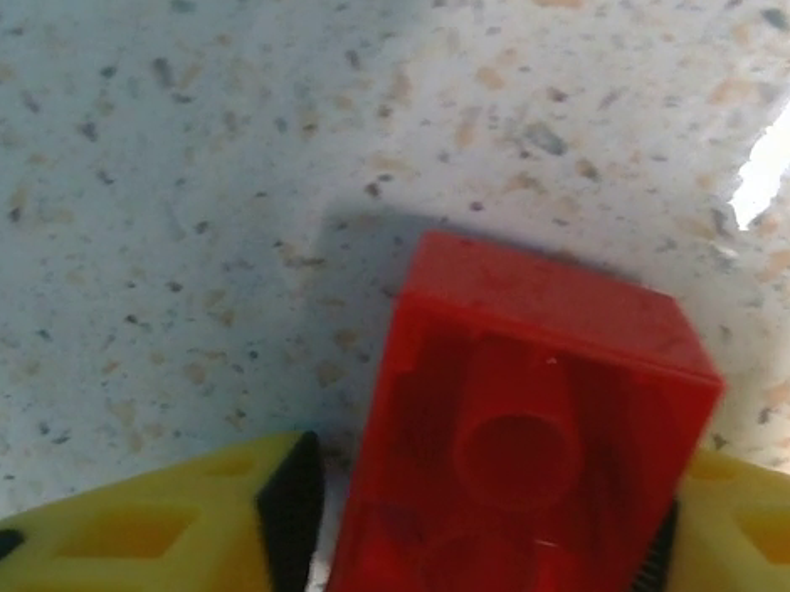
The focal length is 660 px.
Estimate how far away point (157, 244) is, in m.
0.085
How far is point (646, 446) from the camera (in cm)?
6.5
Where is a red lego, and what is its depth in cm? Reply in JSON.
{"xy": [548, 389], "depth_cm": 6.2}
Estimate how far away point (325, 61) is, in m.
0.076
